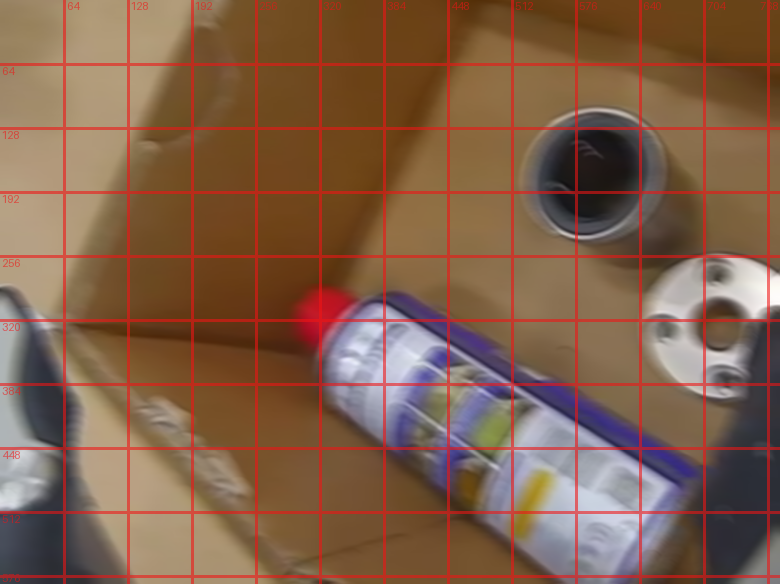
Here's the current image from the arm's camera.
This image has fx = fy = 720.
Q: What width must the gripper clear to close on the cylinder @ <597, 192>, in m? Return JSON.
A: {"result_m": 0.047}
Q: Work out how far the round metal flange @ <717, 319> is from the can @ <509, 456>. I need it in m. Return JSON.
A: {"result_m": 0.102}
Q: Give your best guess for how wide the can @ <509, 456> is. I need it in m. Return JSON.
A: {"result_m": 0.060}
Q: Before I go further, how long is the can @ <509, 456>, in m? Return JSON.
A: {"result_m": 0.169}
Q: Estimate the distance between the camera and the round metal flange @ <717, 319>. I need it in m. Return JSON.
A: {"result_m": 0.288}
